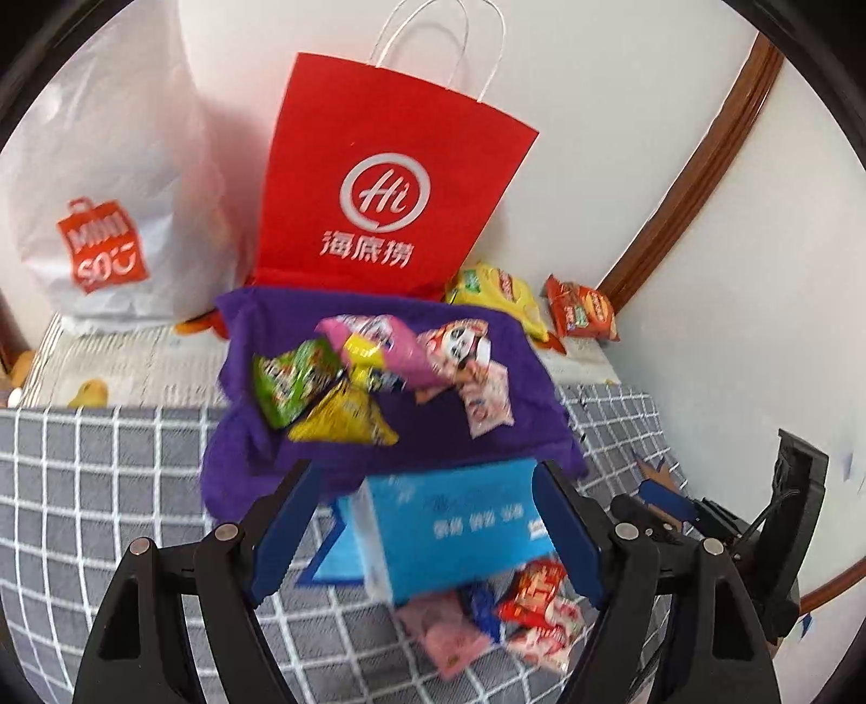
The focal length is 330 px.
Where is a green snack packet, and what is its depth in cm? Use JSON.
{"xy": [287, 382], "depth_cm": 25.7}
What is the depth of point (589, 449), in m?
0.394
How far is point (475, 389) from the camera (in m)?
0.340
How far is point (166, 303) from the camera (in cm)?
24.3
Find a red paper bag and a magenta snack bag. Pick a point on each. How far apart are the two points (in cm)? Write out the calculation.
Red paper bag: pixel (389, 169), depth ≈ 25.7 cm
Magenta snack bag: pixel (380, 343), depth ≈ 27.7 cm
Gap in the image plane ≈ 15.8 cm
Depth gap = 27.7 - 25.7 = 2.0 cm
Distance = √(gap in the image plane² + depth gap²) = √(15.8² + 2.0²) = 15.9 cm
